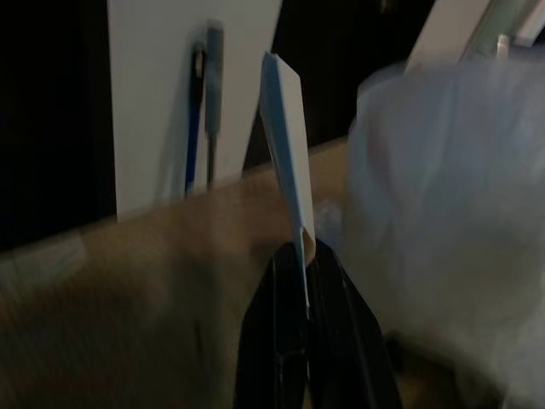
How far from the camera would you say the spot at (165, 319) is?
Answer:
It's roughly 0.175 m from the lens.
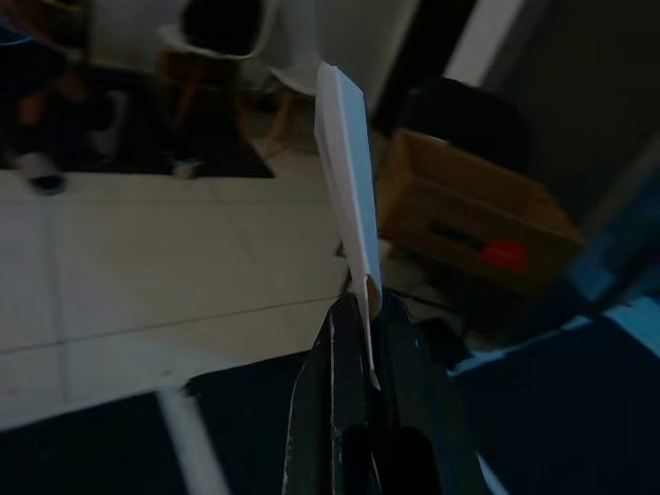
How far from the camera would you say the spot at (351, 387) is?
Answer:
It's roughly 0.072 m from the lens.
